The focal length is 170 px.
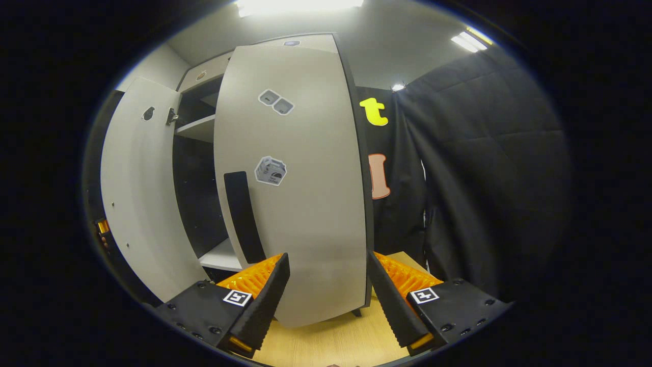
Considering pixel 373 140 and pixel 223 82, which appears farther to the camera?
pixel 373 140

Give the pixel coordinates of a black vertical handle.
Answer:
(243, 216)

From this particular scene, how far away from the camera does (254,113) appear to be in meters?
0.24

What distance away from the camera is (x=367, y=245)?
32.4 centimetres

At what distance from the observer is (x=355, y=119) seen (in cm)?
28.8

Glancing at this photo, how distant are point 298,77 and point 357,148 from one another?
20.8 centimetres

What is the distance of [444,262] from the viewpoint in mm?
726

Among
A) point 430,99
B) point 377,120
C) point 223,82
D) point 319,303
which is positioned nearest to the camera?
point 223,82

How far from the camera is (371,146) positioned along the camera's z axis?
99.5 centimetres

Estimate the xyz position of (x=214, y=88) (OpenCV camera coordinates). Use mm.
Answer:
(-361, -358, 333)

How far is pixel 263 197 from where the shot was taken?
266 mm

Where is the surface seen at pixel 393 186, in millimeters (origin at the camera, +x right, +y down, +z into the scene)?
(457, -2, 1043)

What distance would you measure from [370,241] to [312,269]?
142 millimetres

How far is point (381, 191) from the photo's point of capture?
3.301ft

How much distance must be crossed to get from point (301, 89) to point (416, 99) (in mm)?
1013

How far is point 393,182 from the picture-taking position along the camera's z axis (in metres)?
1.04

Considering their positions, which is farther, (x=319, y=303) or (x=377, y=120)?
(x=377, y=120)

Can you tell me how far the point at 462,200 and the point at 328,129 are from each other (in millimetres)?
852
